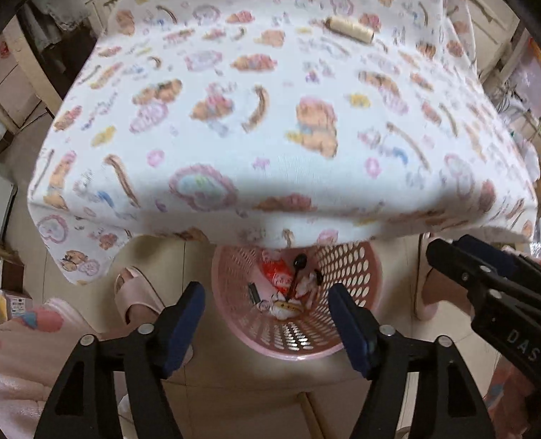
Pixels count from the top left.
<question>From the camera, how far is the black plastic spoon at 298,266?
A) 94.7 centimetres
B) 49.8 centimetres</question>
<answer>B</answer>
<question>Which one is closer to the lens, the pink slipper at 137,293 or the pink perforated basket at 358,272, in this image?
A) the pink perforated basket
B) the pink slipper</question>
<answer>A</answer>
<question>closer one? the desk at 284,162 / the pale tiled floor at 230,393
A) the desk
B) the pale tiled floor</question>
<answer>A</answer>
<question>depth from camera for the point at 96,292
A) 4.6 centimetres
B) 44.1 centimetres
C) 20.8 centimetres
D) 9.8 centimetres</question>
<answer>B</answer>
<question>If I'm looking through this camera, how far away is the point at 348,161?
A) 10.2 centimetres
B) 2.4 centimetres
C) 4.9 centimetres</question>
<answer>A</answer>
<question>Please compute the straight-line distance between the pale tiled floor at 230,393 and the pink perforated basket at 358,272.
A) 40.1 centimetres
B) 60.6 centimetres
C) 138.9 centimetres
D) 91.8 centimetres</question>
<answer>A</answer>
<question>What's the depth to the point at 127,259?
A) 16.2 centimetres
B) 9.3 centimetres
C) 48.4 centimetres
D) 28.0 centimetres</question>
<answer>C</answer>
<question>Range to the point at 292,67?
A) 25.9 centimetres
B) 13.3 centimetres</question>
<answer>B</answer>
